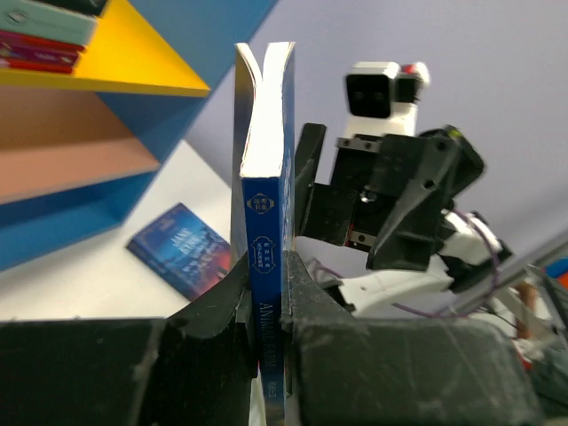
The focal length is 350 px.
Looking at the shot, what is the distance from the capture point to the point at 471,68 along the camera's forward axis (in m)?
0.65

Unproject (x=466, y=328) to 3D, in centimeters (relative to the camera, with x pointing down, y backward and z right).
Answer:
(1.1, -3.3, 1.7)

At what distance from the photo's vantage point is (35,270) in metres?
0.42

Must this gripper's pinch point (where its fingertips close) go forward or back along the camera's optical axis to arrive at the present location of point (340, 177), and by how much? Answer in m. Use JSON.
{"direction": "forward", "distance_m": 0.162}

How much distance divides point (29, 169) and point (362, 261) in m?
0.68

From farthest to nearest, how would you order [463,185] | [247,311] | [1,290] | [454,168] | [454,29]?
1. [454,29]
2. [1,290]
3. [463,185]
4. [454,168]
5. [247,311]

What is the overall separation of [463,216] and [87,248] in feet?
1.78

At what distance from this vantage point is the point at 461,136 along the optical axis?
310 mm

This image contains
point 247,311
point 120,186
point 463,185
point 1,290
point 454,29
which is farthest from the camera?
point 454,29

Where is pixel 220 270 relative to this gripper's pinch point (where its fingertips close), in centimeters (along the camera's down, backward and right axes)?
(7.3, -44.5, -10.7)

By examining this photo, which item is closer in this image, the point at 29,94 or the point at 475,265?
the point at 29,94

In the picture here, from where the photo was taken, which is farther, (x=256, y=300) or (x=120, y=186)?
(x=120, y=186)

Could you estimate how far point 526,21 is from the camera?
0.60 metres

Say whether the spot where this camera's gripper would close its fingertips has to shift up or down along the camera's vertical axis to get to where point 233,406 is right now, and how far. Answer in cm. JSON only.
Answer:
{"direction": "down", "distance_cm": 2.3}

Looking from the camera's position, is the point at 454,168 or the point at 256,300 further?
the point at 454,168

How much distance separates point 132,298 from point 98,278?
5.2 cm

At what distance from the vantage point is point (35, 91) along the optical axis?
1.318 feet

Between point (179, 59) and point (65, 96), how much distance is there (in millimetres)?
156

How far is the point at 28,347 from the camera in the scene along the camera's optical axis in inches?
1.28

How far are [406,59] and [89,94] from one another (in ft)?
1.85

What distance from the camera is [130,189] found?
0.51 metres

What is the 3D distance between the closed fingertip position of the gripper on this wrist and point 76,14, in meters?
0.20

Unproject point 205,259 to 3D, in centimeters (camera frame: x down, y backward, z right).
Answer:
(7.0, -58.6, -13.7)

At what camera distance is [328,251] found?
0.87 m

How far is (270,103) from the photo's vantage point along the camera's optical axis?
4.37 inches

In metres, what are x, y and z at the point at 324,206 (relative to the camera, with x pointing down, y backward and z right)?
(-0.010, -0.303, 0.033)

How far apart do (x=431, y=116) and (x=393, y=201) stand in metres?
0.49
